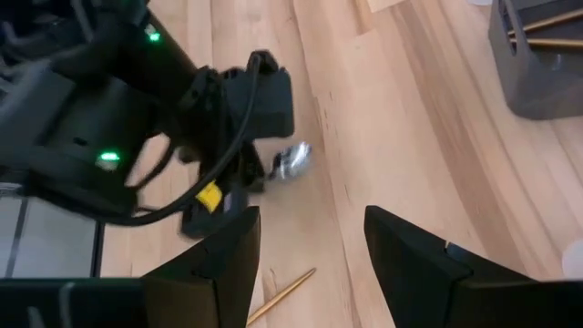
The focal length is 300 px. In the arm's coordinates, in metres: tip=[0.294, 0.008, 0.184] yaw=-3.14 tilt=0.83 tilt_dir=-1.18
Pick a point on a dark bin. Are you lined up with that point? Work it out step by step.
Dark bin: at (539, 71)
Where the gripper would land if it went straight down: (379, 260)
Offset right in the image ≈ 0.138 m
Offset up in the image ≈ 0.125 m
Image right, in the arm's axes = (cos(yaw), sin(yaw)) = (cos(-3.14), sin(-3.14)) = (-1.000, -0.002)
Image up, in the arm's axes = (-sin(yaw), cos(yaw)) = (0.002, -1.000)
Move = offset right * image right + offset up * image up = 0.138 * (-1.000, -0.002) + 0.125 * (0.002, -1.000) = (-0.138, -0.125) m
Goal = tip + move = (0.294, 0.008) + (-0.138, -0.125) = (0.156, -0.117) m
Length of the move = sqrt((-0.138)^2 + (-0.125)^2) = 0.186 m
Lined up (within 0.02 m)? 0.186 >= 0.02, so no
